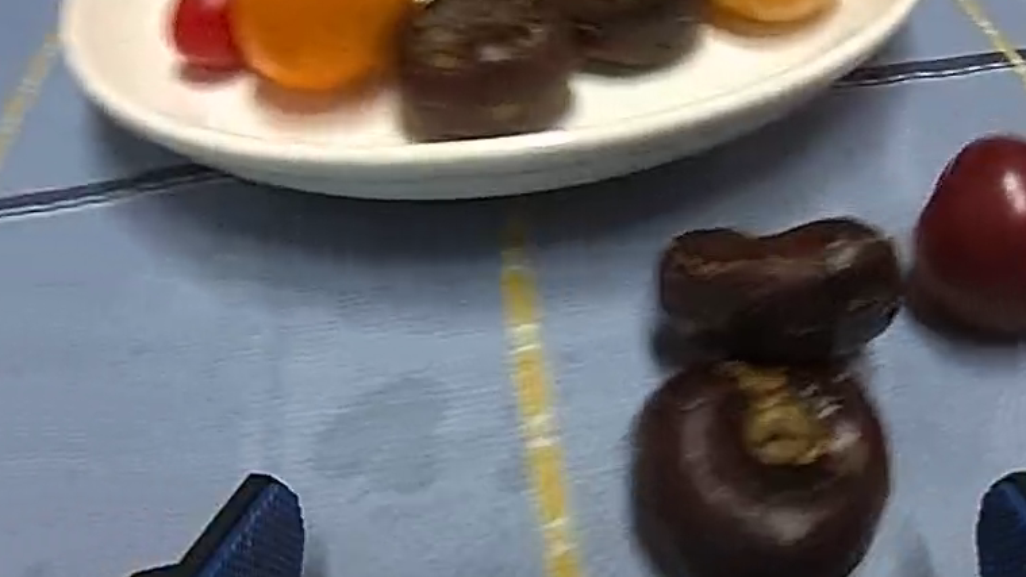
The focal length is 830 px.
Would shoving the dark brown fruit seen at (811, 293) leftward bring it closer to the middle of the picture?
Yes

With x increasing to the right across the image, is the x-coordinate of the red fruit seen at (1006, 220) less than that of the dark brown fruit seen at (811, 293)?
No

